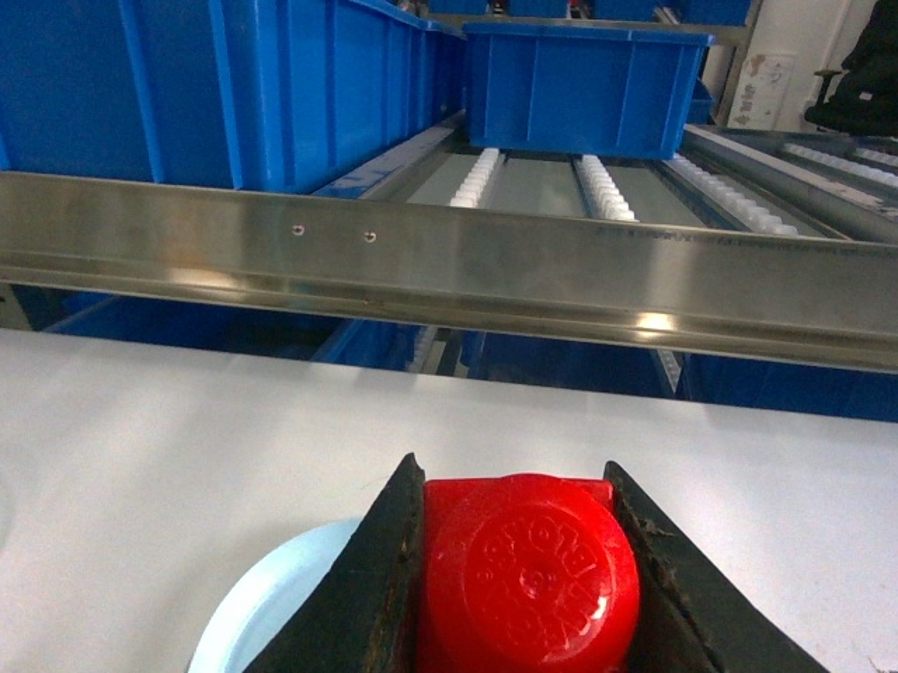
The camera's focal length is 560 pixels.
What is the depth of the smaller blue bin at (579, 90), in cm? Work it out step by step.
Physical size: about 33.1 cm
Opposite edges: (467, 85), (690, 96)
Size in the image = sqrt((690 - 467)^2 + (96 - 85)^2) = 223 px
Distance = focal length * physical size / size in the image = 560 * 33.1 / 223 = 83.1 cm
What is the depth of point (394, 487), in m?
0.08
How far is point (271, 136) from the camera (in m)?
0.43
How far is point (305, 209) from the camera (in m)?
0.43
